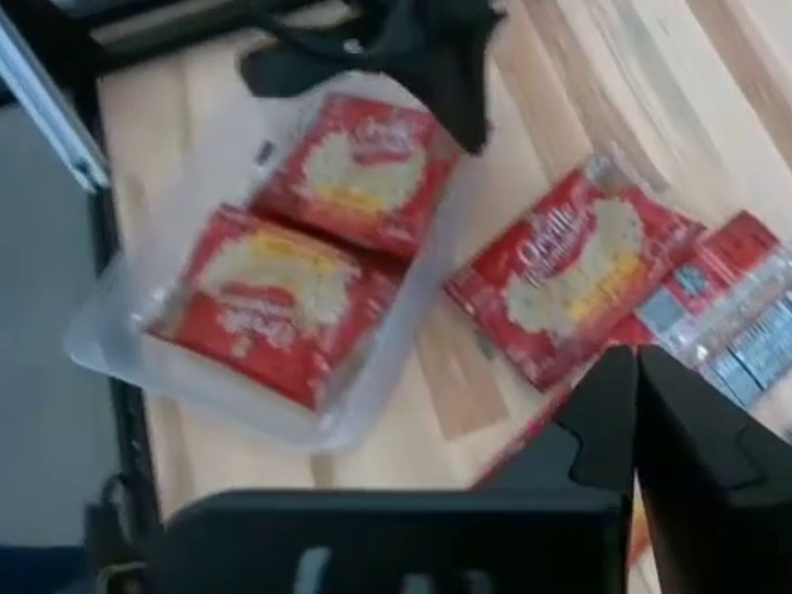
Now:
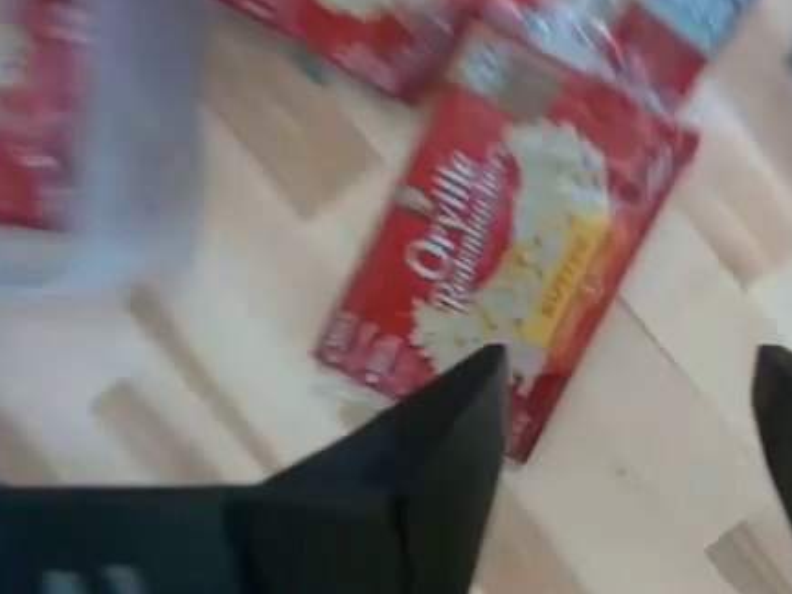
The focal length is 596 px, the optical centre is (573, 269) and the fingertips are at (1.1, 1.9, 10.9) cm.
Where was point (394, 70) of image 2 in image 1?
[538, 368]
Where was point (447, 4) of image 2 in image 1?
[581, 341]
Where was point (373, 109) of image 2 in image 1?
[515, 385]
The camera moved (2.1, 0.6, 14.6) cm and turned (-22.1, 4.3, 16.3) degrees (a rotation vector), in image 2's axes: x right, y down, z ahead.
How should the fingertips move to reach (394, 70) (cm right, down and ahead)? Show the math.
Match in image 1: (538, 368)
Lens distortion: small
Without the rotation = (538, 368) rotated by (22.1, -4.3, -16.3) degrees = (489, 151)
Disparity in x = 489 - 394 = 95 px
Pixels from centre = 489 - 573 = -84 px
Depth = (focal length * move right - pixels from centre * move ahead) / disparity = (596 * 2.1 - (-84) * 14.6) / 95 = (1251.6 - (-1226.4)) / 95 = 2478 / 95 = 26.1 cm
Right of the camera = (x - centre x) * depth / focal length = (394 - 573) * 26.1 / 596 = -7.8 cm
Down from the camera = (y - centre y) * depth / focal length = (70 - 269) * 26.1 / 596 = -8.7 cm
From the fingertips = (right, down, depth) - fingertips = (-7.8, -8.7, 26.1) - (1.1, 1.9, 10.9) = (-8.9, -10.6, 15.2) cm
Between the fingers? no
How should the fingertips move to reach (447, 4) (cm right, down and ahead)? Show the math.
Match in image 1: (581, 341)
Lens distortion: small
Without the rotation = (581, 341) rotated by (22.1, -4.3, -16.3) degrees = (523, 111)
Disparity in y = 111 - 4 = 107 px
Pixels from centre = 111 - 269 = -158 px
Depth = (focal length * move down - pixels from centre * move ahead) / disparity = (596 * 0.6 - (-158) * 14.6) / 107 = (357.6 - (-2306.8)) / 107 = 2664.4 / 107 = 24.9 cm
Right of the camera = (x - centre x) * depth / focal length = (447 - 573) * 24.9 / 596 = -5.3 cm
Down from the camera = (y - centre y) * depth / focal length = (4 - 269) * 24.9 / 596 = -11.1 cm
From the fingertips = (right, down, depth) - fingertips = (-5.3, -11.1, 24.9) - (1.1, 1.9, 10.9) = (-6.4, -13.0, 14.0) cm
Between the fingers? no
